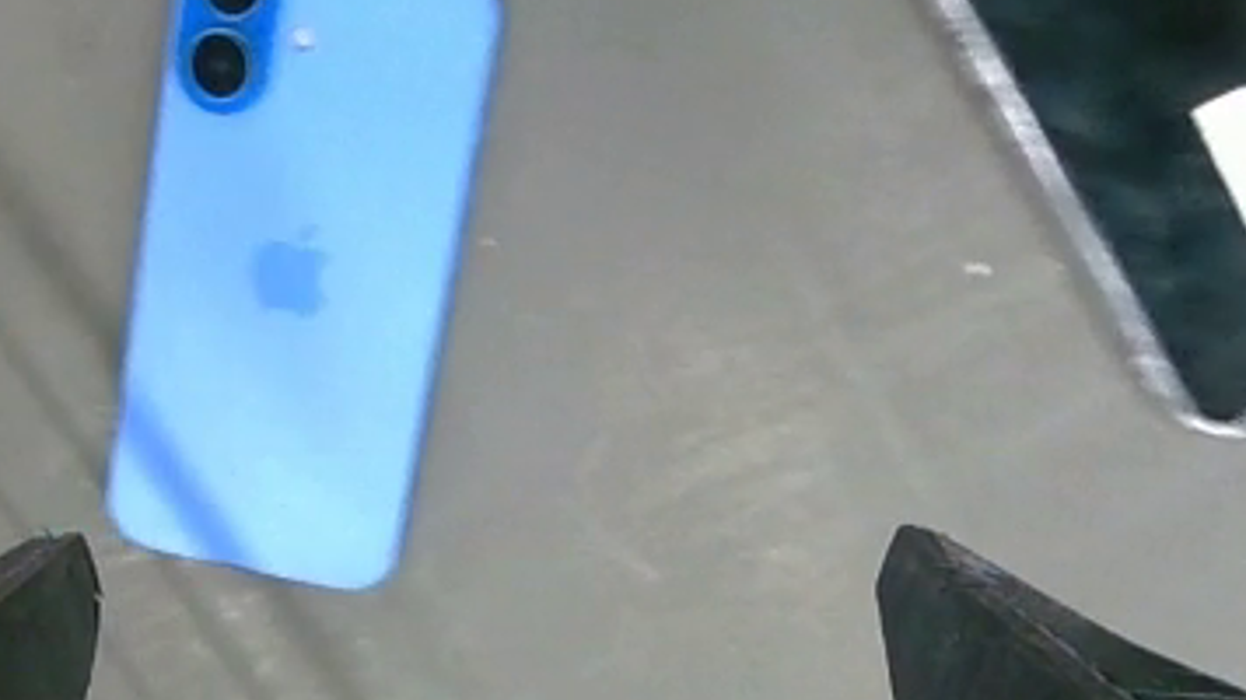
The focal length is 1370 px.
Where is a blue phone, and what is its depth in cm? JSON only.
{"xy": [327, 75], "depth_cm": 29.9}
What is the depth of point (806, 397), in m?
0.314
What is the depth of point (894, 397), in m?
0.312
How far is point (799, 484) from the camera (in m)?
0.319
